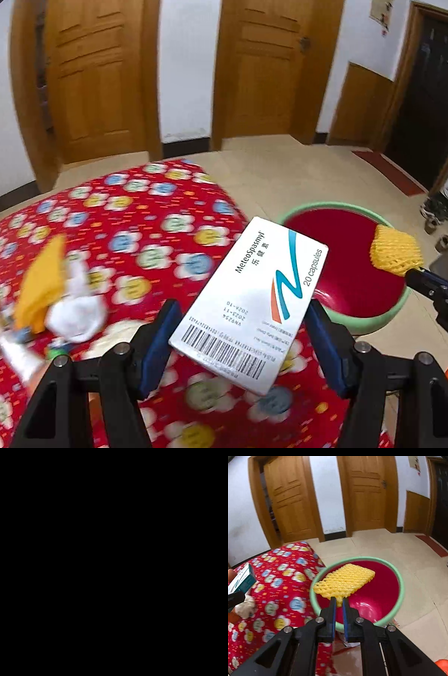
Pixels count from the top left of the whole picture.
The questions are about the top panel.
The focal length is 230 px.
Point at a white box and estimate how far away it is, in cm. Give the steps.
Location: (251, 301)
Edge pixels: (212, 276), (300, 326)
Apparent span = √((300 - 212)² + (326 - 276)²) = 101 px
Real span ≈ 4.7 cm
Distance from the camera = focal length × real span / apparent span = 230 × 4.7 / 101 = 10.7 cm
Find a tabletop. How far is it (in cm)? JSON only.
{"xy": [144, 235], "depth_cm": 26.6}
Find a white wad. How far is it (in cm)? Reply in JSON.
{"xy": [76, 313], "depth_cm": 15.5}
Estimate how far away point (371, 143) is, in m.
2.167
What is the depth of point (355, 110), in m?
1.771
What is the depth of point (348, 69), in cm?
139.1
